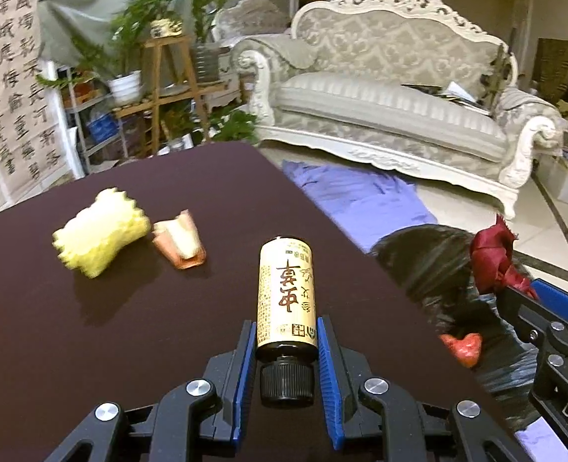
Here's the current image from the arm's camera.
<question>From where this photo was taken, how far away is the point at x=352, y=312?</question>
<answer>I'd estimate 19 cm.</answer>
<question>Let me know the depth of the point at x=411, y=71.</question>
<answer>The point at x=411, y=71 sits about 170 cm away.</answer>
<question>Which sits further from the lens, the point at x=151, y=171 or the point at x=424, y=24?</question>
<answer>Looks like the point at x=424, y=24.</answer>
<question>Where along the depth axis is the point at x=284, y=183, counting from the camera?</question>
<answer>The depth is 32 cm.</answer>
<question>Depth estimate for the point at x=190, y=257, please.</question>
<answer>Maybe 21 cm.</answer>
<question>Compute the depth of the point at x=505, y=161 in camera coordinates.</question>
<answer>Its depth is about 126 cm.</answer>
